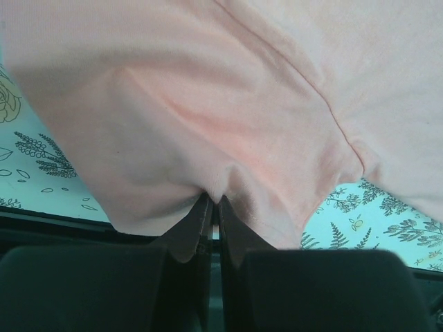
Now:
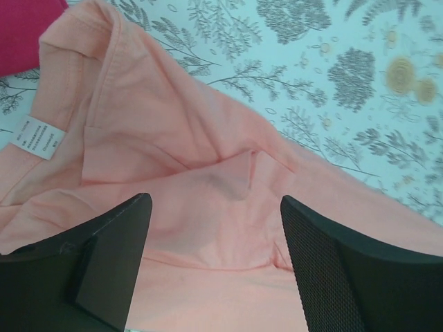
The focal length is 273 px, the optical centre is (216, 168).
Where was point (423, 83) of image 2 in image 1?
out of view
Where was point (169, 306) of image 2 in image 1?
out of view
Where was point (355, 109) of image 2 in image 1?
out of view
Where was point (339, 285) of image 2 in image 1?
on the gripper
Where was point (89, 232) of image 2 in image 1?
on the gripper
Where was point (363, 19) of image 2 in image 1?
out of view
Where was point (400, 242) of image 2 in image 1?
out of view
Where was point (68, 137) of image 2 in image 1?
out of view
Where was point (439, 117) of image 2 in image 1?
out of view
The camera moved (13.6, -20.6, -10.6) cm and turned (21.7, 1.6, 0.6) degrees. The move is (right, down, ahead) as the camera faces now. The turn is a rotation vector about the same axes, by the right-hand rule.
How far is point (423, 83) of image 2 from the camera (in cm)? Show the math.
Match in image 1: out of view, so can't triangulate
Estimated depth: about 29.7 cm
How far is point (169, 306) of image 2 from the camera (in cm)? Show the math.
Match in image 1: out of view, so can't triangulate
Estimated depth: about 26.2 cm
